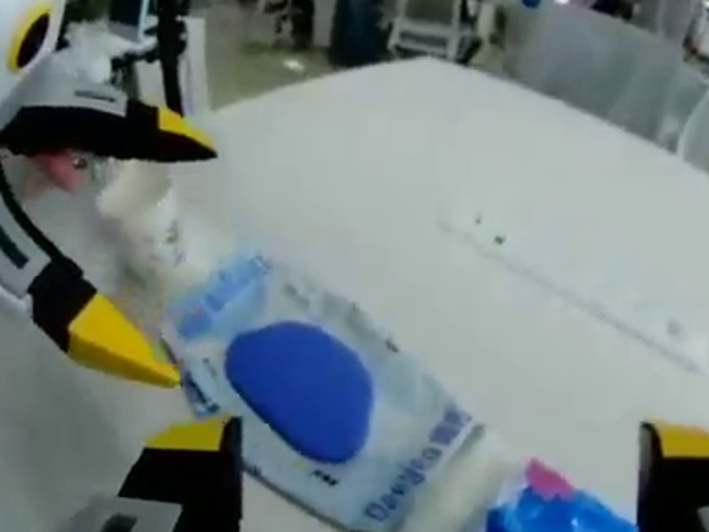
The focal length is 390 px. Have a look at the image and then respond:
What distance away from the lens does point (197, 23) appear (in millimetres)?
1532

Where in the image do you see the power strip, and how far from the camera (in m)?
(573,284), 0.318 m

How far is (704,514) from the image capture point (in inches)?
1.66

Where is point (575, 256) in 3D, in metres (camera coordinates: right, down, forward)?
(0.220, -0.008, 0.347)

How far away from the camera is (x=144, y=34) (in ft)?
1.402

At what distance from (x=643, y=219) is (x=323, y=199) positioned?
401 millimetres

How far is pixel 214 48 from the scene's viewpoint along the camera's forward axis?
143.73 inches

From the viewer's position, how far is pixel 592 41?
0.795 m

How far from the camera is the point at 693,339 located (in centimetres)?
26.1

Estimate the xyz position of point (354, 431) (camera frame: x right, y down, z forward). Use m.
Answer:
(-0.003, 0.097, 0.216)

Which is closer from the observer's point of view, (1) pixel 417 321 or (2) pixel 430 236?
(1) pixel 417 321

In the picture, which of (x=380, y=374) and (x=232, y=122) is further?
(x=232, y=122)

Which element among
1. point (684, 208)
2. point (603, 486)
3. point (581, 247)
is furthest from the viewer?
point (684, 208)

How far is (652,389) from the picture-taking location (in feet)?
0.759

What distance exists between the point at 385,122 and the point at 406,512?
0.518 metres

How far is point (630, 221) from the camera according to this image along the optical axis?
0.397m

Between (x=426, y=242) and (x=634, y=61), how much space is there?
92.9 centimetres

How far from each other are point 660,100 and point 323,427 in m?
1.105

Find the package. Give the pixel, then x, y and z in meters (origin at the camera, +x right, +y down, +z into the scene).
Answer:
[315,394], at (-0.026, 0.079, 0.233)
